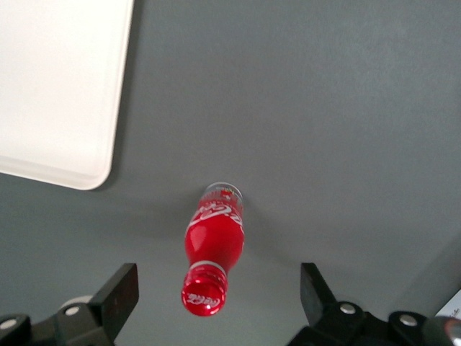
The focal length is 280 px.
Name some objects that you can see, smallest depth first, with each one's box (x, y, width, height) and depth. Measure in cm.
1. red coca-cola bottle: [182, 182, 62, 134]; 21.6 cm
2. white plastic tray: [0, 0, 133, 190]; 31.1 cm

